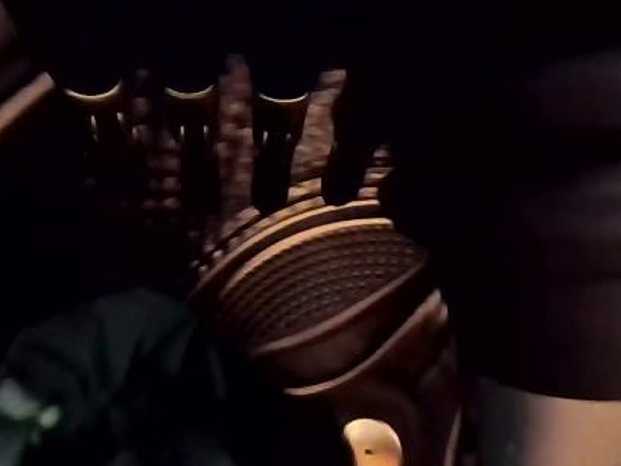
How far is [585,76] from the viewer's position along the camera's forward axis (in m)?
0.08

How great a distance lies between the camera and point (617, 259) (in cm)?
9.3

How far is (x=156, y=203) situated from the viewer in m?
0.14

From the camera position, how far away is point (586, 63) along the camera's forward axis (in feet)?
0.26

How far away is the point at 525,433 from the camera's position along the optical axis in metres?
0.08

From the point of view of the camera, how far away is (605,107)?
0.08m

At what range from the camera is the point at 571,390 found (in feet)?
0.24

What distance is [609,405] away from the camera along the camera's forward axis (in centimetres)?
7.2
